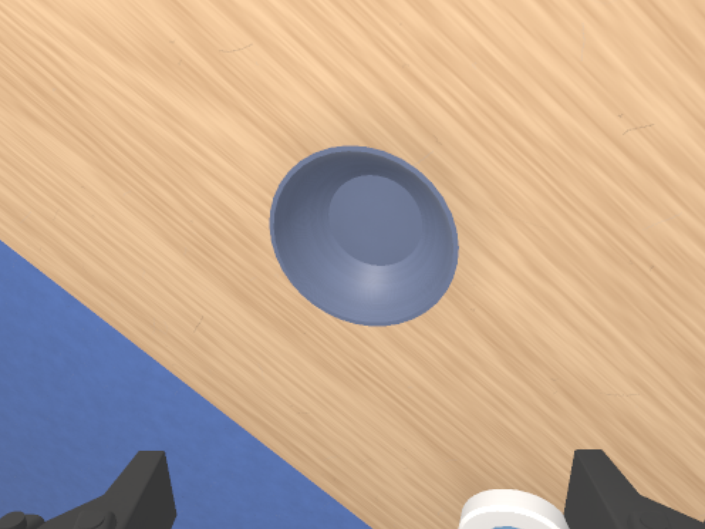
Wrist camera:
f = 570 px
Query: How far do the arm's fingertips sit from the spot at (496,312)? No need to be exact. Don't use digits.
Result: Two hundred sixty-six millimetres.
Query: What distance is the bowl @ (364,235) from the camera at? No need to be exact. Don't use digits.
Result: Three hundred seventy-one millimetres.
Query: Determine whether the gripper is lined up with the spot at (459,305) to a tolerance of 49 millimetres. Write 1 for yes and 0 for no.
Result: 0
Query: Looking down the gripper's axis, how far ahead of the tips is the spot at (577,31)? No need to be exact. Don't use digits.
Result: Two hundred eight millimetres.
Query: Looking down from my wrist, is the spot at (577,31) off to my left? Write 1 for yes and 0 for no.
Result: 0
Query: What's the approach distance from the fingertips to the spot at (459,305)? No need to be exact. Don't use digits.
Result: Two hundred fifty-one millimetres.
